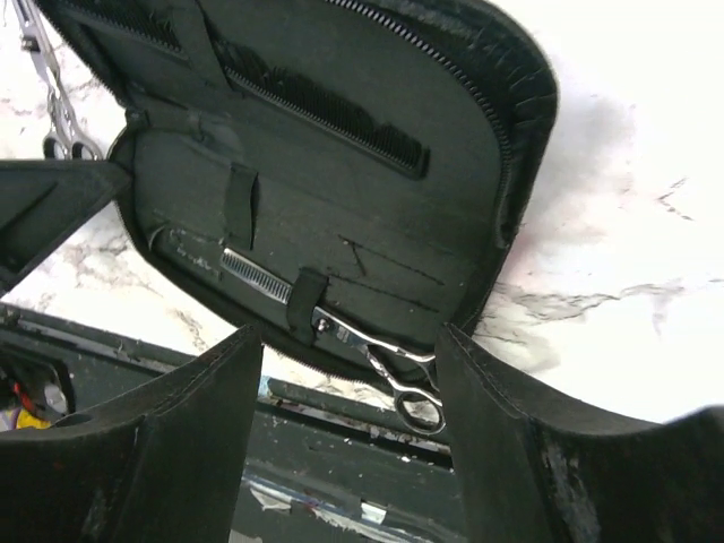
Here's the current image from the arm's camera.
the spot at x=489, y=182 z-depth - 16.4cm
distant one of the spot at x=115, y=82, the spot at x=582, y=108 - The spot at x=115, y=82
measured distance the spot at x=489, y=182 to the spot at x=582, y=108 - 4.0cm
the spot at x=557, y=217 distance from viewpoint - 17.0cm
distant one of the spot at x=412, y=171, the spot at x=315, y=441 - The spot at x=315, y=441
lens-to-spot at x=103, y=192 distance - 24.2cm
